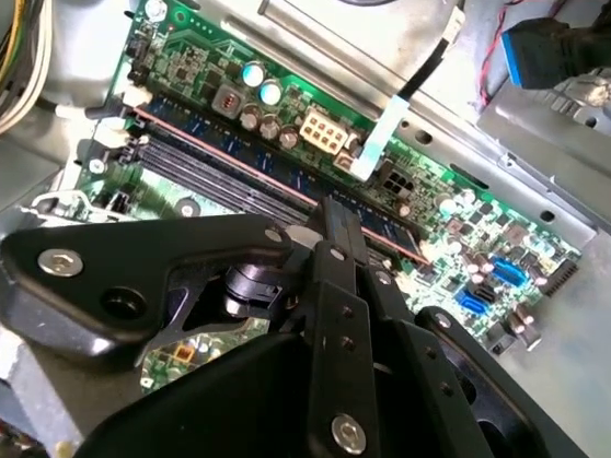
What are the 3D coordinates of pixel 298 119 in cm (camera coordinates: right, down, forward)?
(-0.3, -4.7, 18.6)

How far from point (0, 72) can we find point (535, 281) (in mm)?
272

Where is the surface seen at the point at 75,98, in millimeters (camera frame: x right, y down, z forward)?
(-101, -57, 192)

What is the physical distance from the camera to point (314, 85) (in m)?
0.187

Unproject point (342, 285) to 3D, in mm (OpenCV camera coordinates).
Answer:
(9, 14, 105)

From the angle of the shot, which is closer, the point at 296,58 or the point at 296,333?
the point at 296,333

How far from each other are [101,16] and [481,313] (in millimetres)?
232

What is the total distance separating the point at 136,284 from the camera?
2.90 inches

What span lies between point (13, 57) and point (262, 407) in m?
0.180

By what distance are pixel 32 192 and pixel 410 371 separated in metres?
0.172

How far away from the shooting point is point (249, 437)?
6.2 cm

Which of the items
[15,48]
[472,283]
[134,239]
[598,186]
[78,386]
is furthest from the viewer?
[472,283]

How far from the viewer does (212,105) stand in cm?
17.9

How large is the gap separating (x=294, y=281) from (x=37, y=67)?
0.488ft

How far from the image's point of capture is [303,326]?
93mm

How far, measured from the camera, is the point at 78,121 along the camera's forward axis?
196 millimetres

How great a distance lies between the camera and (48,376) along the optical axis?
6.2 centimetres

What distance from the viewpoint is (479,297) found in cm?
23.3

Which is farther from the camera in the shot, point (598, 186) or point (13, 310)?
point (598, 186)

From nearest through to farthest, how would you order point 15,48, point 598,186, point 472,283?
point 598,186, point 15,48, point 472,283

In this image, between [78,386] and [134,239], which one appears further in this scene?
[134,239]

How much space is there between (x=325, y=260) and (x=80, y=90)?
146 millimetres

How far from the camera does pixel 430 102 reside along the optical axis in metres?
0.202
